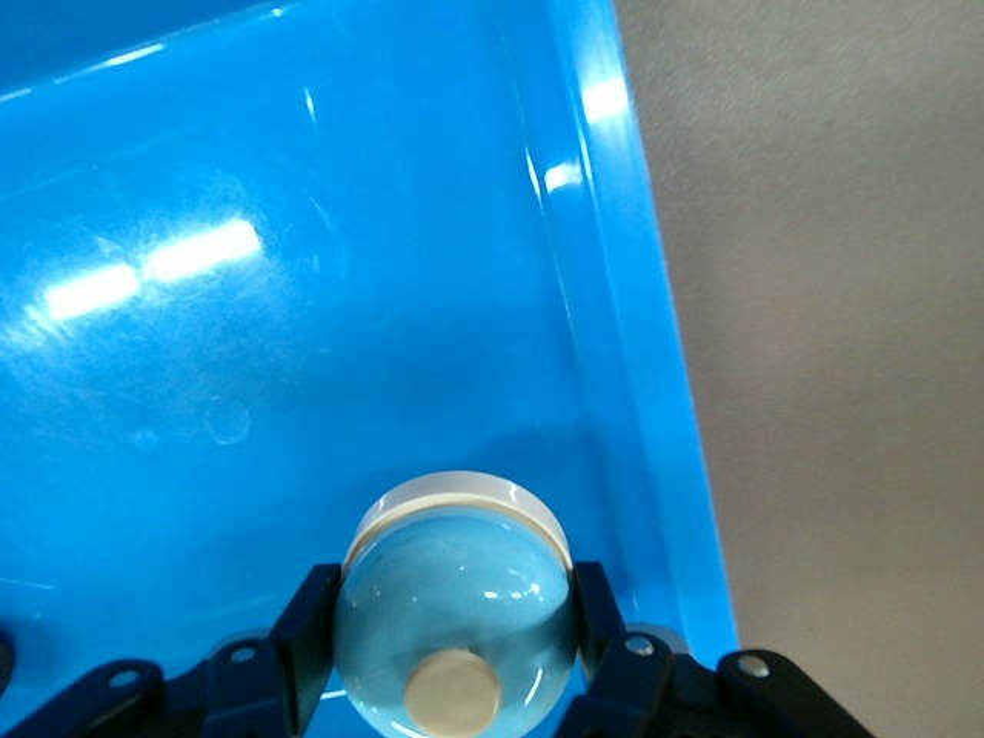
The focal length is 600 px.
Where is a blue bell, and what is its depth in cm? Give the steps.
Location: (454, 617)
Opposite edges: (337, 604), (574, 604)
Size in pixels = 574 - 337 = 237 px
Physical size ≈ 5.4 cm
Distance from the camera = focal length · physical size / size in pixels = 600 · 5.4 / 237 = 13.7 cm
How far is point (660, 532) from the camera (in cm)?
16.1
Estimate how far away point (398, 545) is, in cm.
13.4
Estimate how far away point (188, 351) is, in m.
0.184
